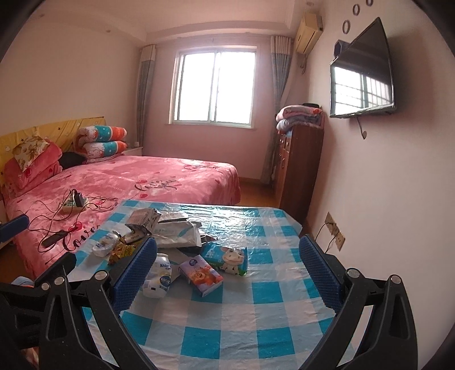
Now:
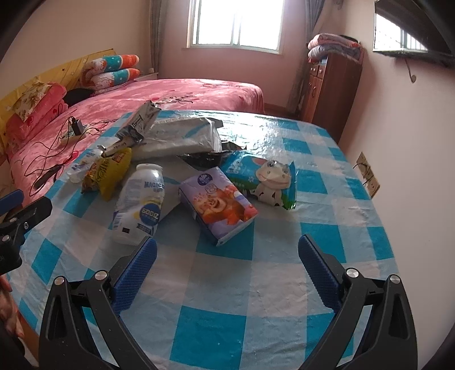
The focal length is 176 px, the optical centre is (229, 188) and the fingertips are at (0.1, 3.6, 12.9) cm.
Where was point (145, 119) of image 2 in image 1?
[151, 221]
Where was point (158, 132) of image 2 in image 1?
[161, 230]
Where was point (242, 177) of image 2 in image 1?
[214, 259]
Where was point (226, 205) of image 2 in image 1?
[205, 276]
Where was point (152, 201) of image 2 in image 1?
[166, 274]
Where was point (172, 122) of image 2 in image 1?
[167, 222]
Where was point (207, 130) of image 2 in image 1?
[192, 231]
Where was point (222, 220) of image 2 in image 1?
[204, 283]
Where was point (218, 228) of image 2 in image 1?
[202, 287]
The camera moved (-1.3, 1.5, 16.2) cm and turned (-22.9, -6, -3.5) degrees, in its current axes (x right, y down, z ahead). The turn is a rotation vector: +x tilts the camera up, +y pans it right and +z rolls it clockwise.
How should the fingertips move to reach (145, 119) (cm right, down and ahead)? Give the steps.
In image 1: (151, 221)
Lens distortion: too large to triangulate
Estimated depth ~ 23.4 cm
Right of the camera ~ -12.9 cm
Down from the camera ~ -10.5 cm
Offset = (right, down, depth) - fingertips = (-12.9, -10.5, 23.4) - (0.1, 3.6, 12.9) = (-13.0, -14.1, 10.5) cm
If I closed now, would that point be between the fingertips? no
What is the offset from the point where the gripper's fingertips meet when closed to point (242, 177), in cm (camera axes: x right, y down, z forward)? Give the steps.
In image 1: (214, 259)
Lens distortion: too large to triangulate
Estimated depth ~ 21.4 cm
Right of the camera = (x - centre x) * depth / focal length = (242 - 229) * 21.4 / 176 = 1.6 cm
Down from the camera = (y - centre y) * depth / focal length = (177 - 188) * 21.4 / 176 = -1.3 cm
Offset = (right, down, depth) - fingertips = (1.6, -1.3, 21.4) - (0.1, 3.6, 12.9) = (1.5, -4.9, 8.5) cm
If I closed now, would that point be between the fingertips? no
